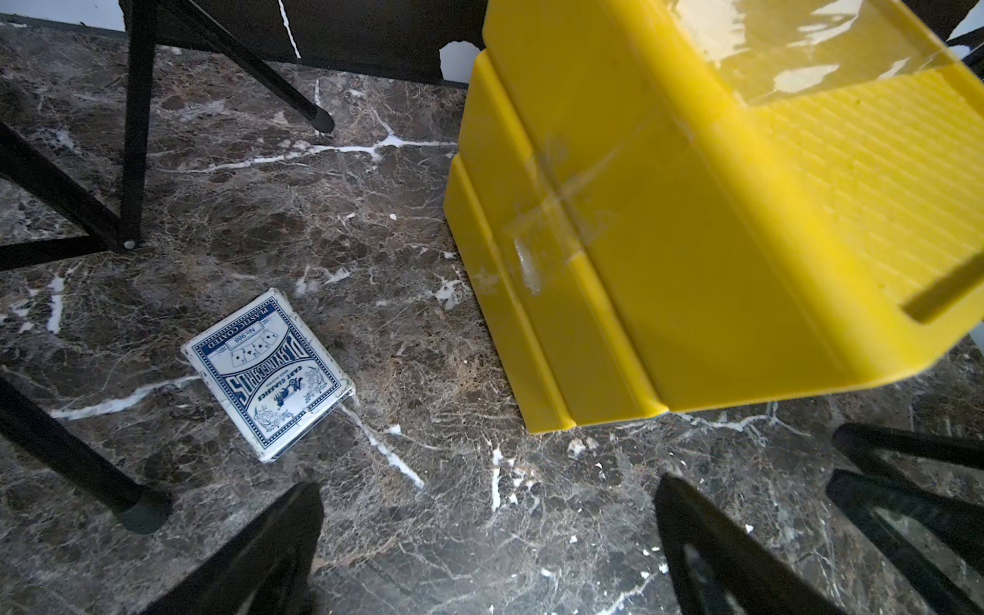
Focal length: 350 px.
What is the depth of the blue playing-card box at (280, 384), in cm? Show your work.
Actual size ≈ 9.1 cm
Opposite edges: (230, 315), (311, 427)
Apparent size = √((311 - 230)² + (427 - 315)²) = 138 px
Distance = focal length × actual size / apparent size = 350 × 9.1 / 138 = 23.1 cm
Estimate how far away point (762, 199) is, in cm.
9.2
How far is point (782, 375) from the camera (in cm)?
9.9
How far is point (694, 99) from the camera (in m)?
0.10
